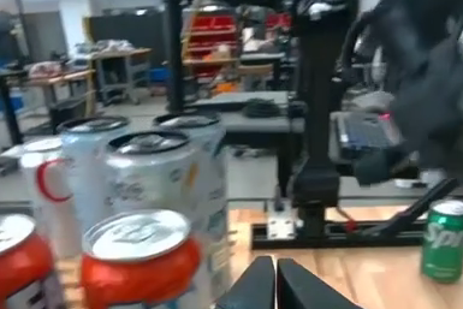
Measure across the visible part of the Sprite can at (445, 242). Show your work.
Real size ≈ 13.1 cm
Edge pixels: (439, 281), (453, 200)
Size in pixels = √((453 - 439)² + (281 - 200)²) = 82 px
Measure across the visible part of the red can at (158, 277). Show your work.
Real size ≈ 5.7 cm
Edge pixels: (84, 292), (199, 270)
Size in pixels = √((199 - 84)² + (292 - 270)²) = 117 px
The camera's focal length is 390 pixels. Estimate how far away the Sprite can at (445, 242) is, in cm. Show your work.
Depth = focal length × real size / size in pixels = 390 × 13.1 / 82 = 62.3 cm
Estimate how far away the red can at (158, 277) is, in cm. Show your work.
Depth = focal length × real size / size in pixels = 390 × 5.7 / 117 = 19.0 cm
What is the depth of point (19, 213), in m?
2.82
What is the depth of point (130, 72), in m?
5.03
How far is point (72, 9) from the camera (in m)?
4.63
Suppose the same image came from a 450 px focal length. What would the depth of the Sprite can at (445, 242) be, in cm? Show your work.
Depth = focal length × real size / size in pixels = 450 × 13.1 / 82 = 71.9 cm
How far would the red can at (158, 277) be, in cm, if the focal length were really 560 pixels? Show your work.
Depth = focal length × real size / size in pixels = 560 × 5.7 / 117 = 27.3 cm
